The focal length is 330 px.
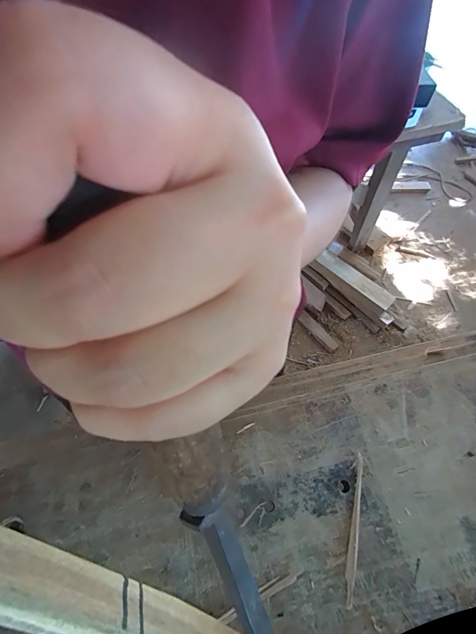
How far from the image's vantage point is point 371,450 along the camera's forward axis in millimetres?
326

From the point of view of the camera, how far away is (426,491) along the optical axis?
30.7cm

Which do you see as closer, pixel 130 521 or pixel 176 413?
pixel 176 413

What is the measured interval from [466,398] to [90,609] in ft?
1.209

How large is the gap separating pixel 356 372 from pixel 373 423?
0.065 metres

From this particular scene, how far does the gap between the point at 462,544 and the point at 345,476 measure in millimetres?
107

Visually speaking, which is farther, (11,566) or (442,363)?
(442,363)

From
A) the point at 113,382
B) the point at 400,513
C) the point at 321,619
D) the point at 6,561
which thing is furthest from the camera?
the point at 400,513

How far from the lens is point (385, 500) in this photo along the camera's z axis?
30.4 cm

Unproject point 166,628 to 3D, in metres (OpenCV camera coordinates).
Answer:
(-0.038, 0.165, 0.174)

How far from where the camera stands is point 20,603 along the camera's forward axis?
126 millimetres

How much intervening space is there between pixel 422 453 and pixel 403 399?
5.5 centimetres

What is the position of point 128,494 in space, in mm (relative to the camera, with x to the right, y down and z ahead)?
(-105, 170, 315)

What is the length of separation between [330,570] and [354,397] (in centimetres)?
15.6

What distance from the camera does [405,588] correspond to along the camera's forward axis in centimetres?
27.2

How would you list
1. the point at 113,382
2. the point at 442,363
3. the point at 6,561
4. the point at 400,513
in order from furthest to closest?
the point at 442,363 → the point at 400,513 → the point at 6,561 → the point at 113,382

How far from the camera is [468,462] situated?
1.042 ft

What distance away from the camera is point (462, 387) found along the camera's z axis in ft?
1.156

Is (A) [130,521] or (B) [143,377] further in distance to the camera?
(A) [130,521]

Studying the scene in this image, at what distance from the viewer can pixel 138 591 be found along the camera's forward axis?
0.174 m

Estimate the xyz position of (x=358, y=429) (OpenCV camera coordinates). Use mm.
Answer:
(124, 115, 337)

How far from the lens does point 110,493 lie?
0.314 m

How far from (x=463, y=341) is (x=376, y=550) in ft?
0.845
